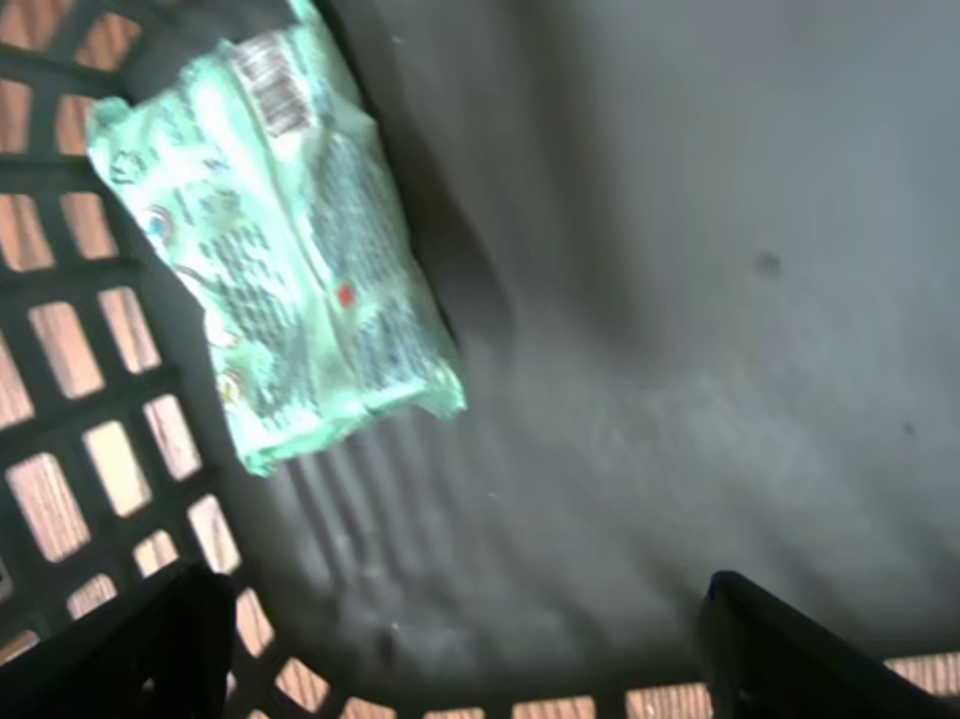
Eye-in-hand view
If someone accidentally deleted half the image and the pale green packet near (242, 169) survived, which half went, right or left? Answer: Right.
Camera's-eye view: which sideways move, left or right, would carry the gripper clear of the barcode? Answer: Right.
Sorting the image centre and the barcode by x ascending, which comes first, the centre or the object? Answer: The object.
